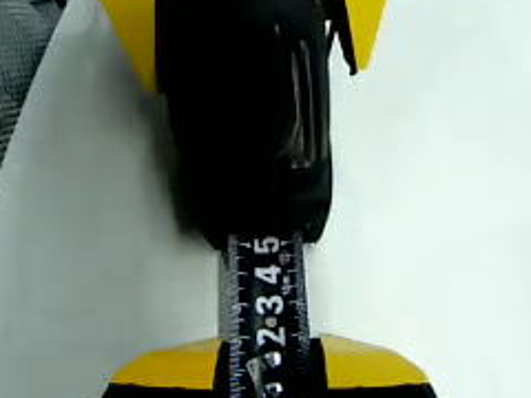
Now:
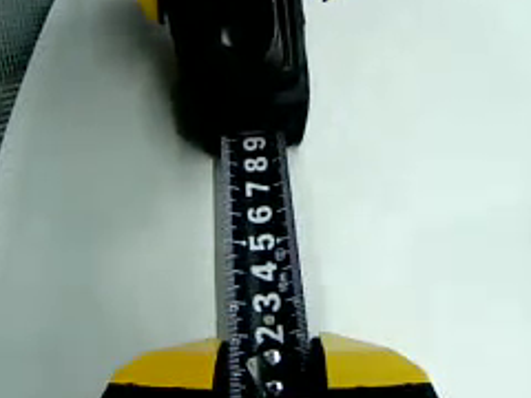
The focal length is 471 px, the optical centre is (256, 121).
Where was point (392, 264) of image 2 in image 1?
hidden
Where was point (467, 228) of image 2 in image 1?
[498, 343]
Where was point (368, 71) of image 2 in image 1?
[397, 151]
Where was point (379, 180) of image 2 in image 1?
[405, 286]
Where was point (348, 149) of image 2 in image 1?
[372, 248]
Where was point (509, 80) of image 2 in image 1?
out of view
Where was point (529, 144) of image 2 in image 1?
out of view
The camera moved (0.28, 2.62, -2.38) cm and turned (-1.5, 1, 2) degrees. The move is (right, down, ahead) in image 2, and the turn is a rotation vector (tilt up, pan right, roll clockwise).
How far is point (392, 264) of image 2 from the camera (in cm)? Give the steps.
Same point in image 1: hidden, so can't triangulate
Depth by eye ≈ 14.4 cm
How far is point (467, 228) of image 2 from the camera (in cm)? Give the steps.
Same point in image 1: (498, 343)
Lens distortion: too large to triangulate
Depth by eye ≈ 14.8 cm
